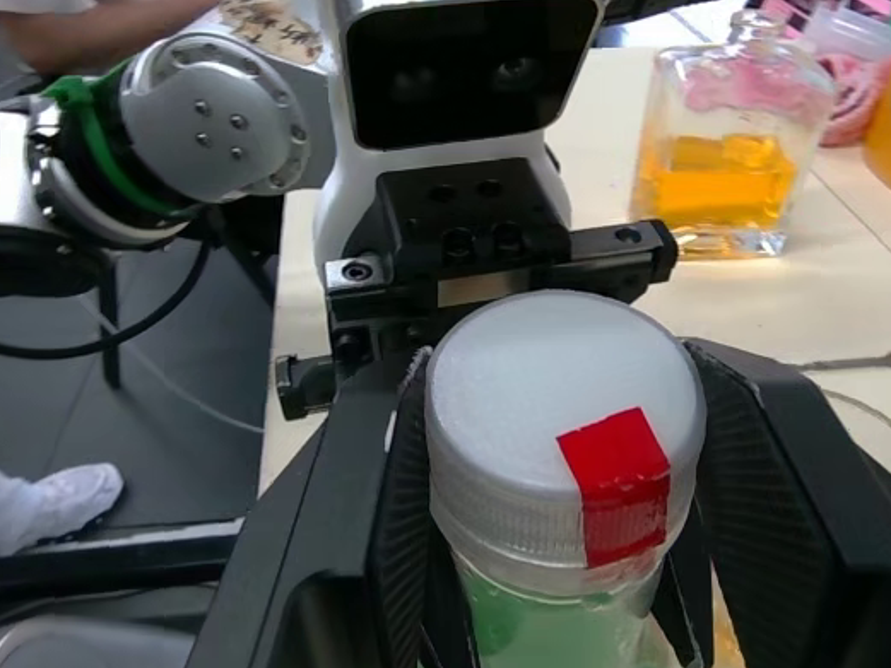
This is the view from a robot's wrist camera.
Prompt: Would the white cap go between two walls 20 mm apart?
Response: No

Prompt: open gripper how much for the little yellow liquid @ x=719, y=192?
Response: Approx. 89 mm

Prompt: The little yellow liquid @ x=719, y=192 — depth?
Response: Approx. 396 mm

